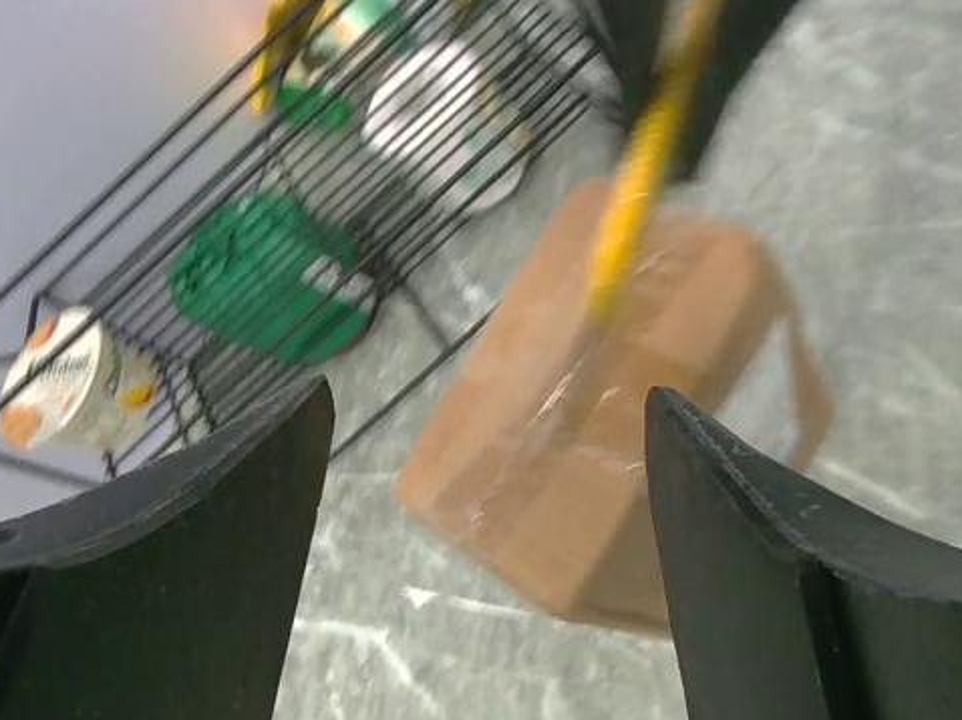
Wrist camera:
If someone wants to set a spoon beside the yogurt cup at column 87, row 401 on the side opposite the gripper, which side, left or right, in the camera's view should they use?
Answer: left
Suppose the picture is rotated 270 degrees counterclockwise. Is the yogurt cup then in the bottom or top half?
Answer: top
